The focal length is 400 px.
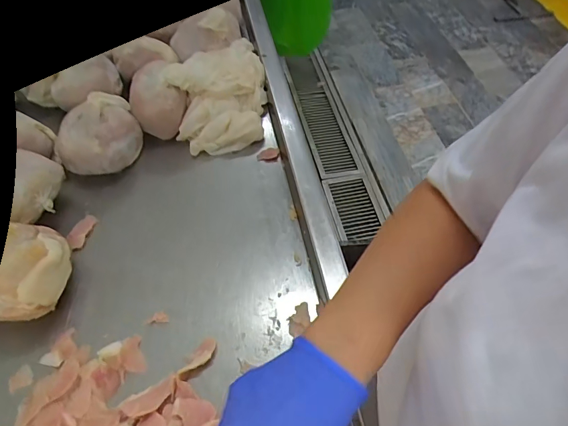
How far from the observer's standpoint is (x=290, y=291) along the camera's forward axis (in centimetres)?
55.3

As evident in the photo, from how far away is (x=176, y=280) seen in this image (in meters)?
0.58

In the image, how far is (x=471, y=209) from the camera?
12.81 inches

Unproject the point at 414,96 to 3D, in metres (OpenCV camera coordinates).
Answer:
(0.668, -0.599, 2.044)

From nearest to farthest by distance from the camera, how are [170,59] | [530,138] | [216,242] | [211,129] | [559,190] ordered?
[559,190] → [530,138] → [216,242] → [211,129] → [170,59]

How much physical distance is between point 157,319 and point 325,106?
1.86 metres

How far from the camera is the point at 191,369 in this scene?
49.5 centimetres

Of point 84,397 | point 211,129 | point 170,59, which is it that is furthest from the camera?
point 170,59

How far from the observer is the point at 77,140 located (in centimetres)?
67.1

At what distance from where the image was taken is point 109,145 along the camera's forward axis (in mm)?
665

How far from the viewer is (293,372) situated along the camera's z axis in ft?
0.93

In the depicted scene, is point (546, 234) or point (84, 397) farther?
point (84, 397)

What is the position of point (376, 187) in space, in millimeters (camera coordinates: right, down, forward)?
(406, -113, 1746)

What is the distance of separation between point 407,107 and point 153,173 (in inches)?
64.04

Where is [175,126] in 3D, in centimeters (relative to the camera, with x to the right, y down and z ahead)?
(-19.7, -15.7, 72.3)

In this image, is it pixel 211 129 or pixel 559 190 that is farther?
pixel 211 129

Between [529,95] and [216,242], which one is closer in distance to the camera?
[529,95]

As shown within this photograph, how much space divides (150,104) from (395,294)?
56.2 centimetres

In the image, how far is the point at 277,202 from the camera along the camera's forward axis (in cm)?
65.3

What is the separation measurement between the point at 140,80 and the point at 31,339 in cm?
45.2

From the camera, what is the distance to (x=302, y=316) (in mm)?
530

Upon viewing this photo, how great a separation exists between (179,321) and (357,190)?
1294mm

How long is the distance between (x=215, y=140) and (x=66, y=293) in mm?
343
